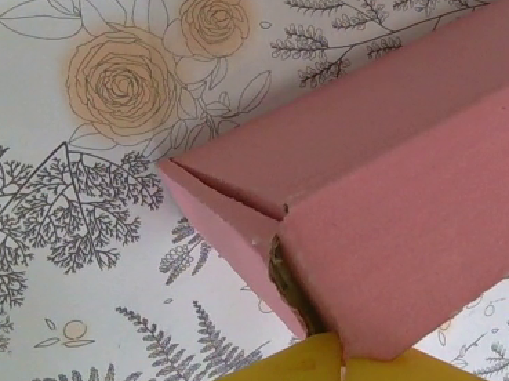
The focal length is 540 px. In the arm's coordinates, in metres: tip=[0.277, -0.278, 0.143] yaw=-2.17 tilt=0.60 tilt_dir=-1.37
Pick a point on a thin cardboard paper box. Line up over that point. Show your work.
Thin cardboard paper box: at (414, 178)
Spot straight below the gripper: (198, 242)
Gap right in the image ~ 0.012 m
Gap up in the image ~ 0.031 m
Image right, in the arm's axes = (cos(yaw), sin(yaw)) = (cos(-2.17), sin(-2.17)) = (-0.564, -0.826)
Image up, in the arm's axes = (-sin(yaw), cos(yaw)) = (0.826, -0.564)
Move = gap right * image right + gap up * image up = 0.012 * (-0.564, -0.826) + 0.031 * (0.826, -0.564) = (0.019, -0.027) m
New position = tip + move = (0.277, -0.278) + (0.019, -0.027) = (0.296, -0.305) m
Length of the move = sqrt(0.019**2 + (-0.027)**2) = 0.033 m
Lined up before moving (within 0.02 m)? 0.033 >= 0.02, so no
